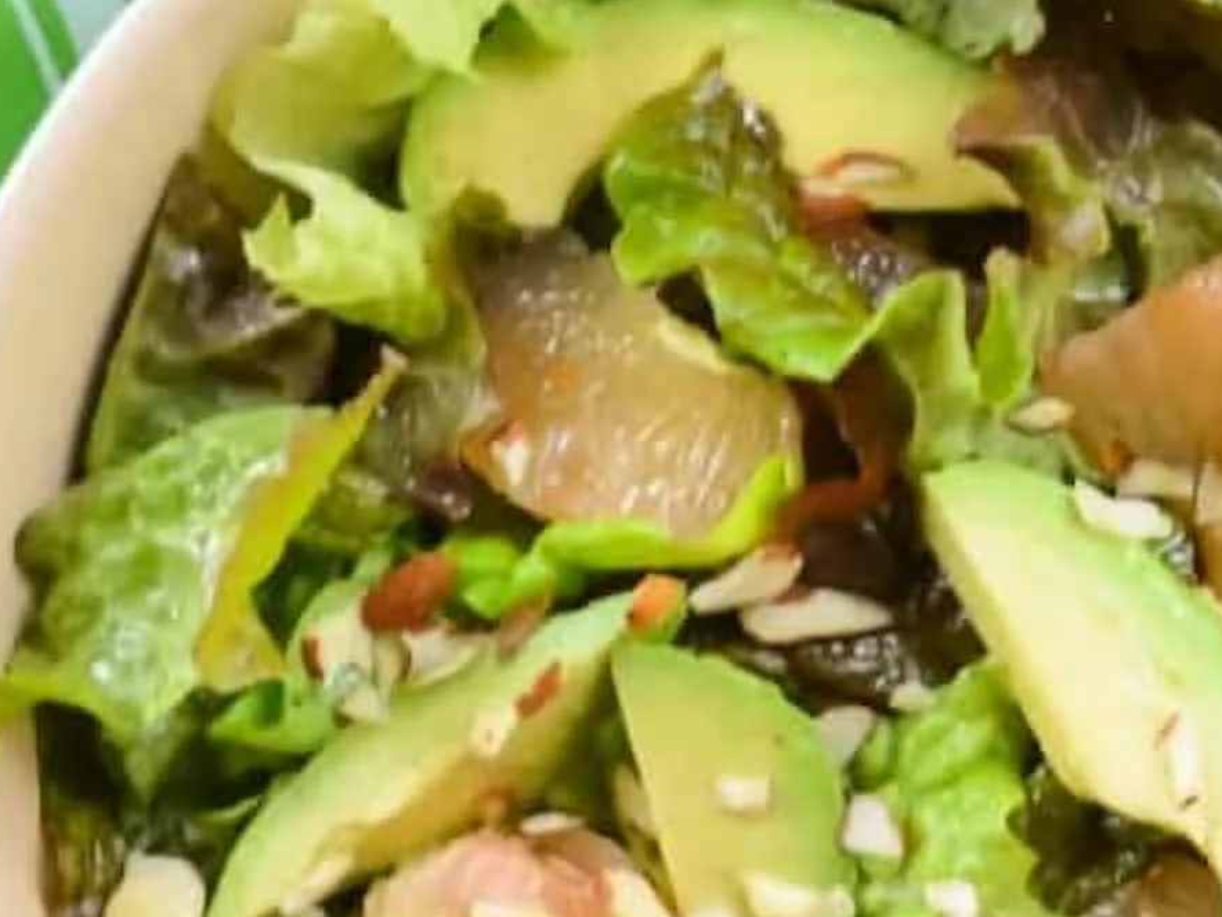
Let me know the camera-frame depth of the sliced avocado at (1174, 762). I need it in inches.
21.5 inches
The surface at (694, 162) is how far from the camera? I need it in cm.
55.7 centimeters
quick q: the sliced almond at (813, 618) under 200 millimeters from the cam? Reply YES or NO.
NO
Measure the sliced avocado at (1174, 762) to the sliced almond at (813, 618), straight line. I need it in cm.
4.8 centimeters
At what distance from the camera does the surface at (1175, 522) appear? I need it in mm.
565 millimeters
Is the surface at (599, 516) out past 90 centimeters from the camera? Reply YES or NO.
NO
